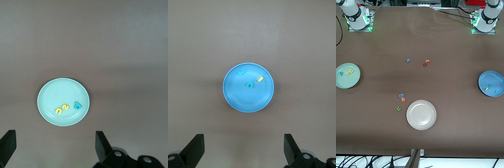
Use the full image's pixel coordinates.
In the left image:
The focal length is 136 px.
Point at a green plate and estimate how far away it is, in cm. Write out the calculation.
Position in the image: (58, 93)
Endpoints: (37, 102), (89, 102)
Size in the image = 89 − 37 = 52 px
Real size ≈ 19.9 cm
Depth = focal length × real size / size in the image = 136 × 19.9 / 52 = 52.0 cm
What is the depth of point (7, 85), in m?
0.522
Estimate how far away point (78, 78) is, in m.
0.511
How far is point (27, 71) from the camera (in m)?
0.506
